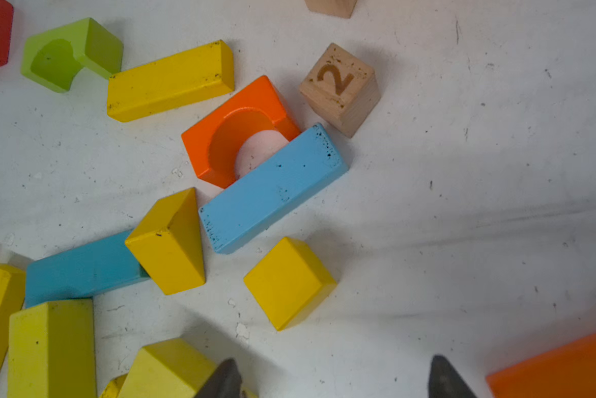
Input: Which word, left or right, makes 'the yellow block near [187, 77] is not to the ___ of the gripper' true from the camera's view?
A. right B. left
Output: A. right
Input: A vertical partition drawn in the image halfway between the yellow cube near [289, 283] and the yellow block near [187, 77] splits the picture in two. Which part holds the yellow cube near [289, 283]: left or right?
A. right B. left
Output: A. right
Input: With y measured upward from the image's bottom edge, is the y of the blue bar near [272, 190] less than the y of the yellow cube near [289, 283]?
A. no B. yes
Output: A. no
